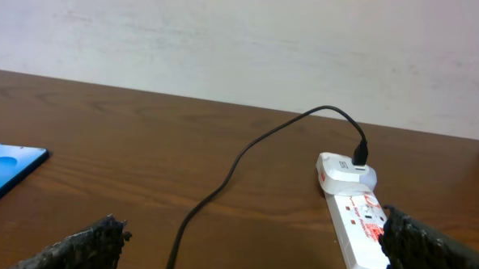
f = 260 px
Along the tool axis, the phone sits beyond the tool tip by 23.4cm.
With the gripper as reference, the phone sits to the left.
